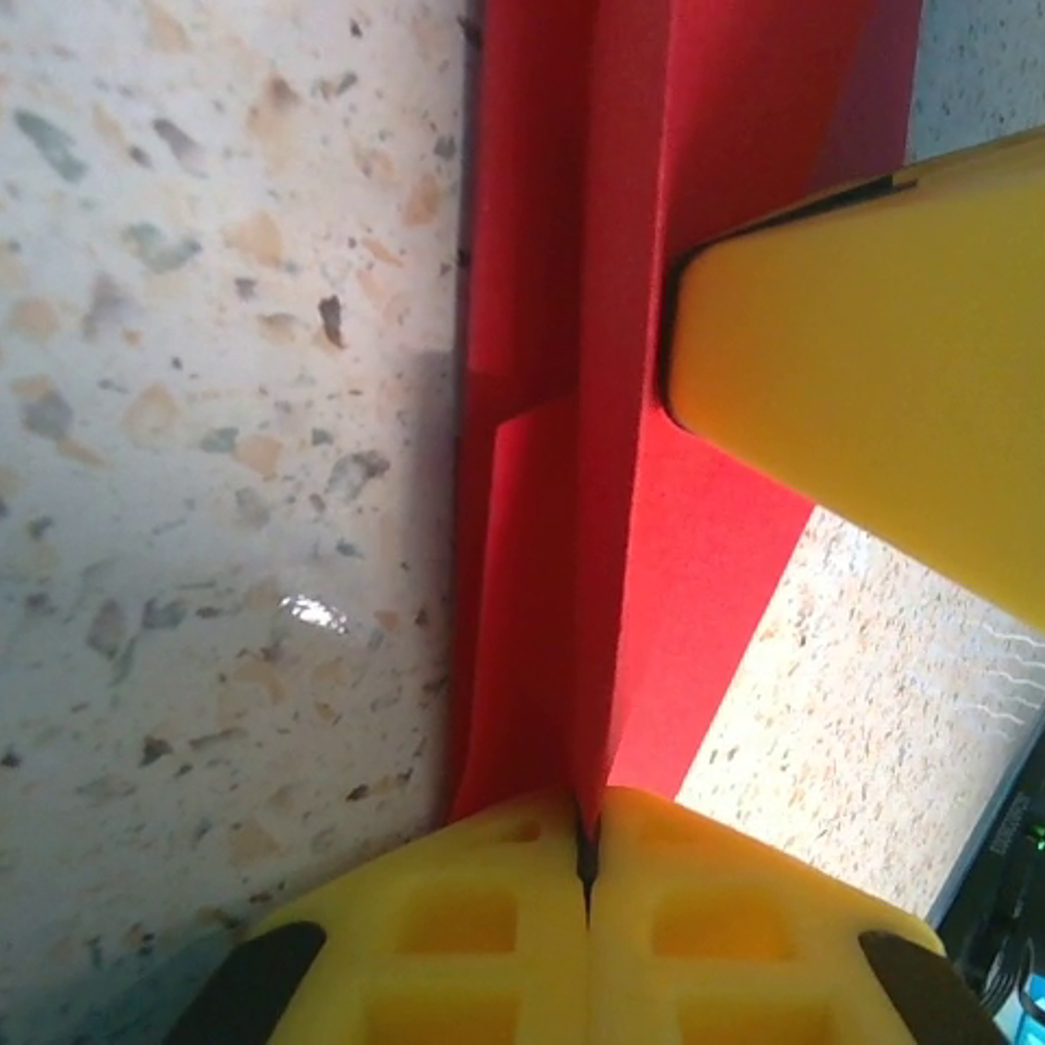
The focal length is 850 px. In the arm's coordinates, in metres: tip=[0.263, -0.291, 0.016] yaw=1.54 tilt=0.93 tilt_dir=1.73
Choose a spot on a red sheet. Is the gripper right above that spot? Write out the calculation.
Red sheet: at (649, 125)
Spot straight below the gripper: (542, 807)
Offset right in the image ~ 0.001 m
Offset up in the image ~ 0.070 m
Image right, in the arm's axes = (cos(yaw), sin(yaw)) = (cos(1.54), sin(1.54)) = (0.031, 1.000)
Image up, in the arm's axes = (-sin(yaw), cos(yaw)) = (-1.000, 0.031)
Move = offset right * image right + offset up * image up = 0.001 * (0.031, 1.000) + 0.070 * (-1.000, 0.031) = (-0.070, 0.003) m
Goal = tip + move = (0.263, -0.291) + (-0.070, 0.003) = (0.193, -0.288) m
Length of the move = sqrt((-0.070)**2 + 0.003**2) = 0.070 m
Lined up (within 0.02 m)? 0.070 >= 0.02, so no
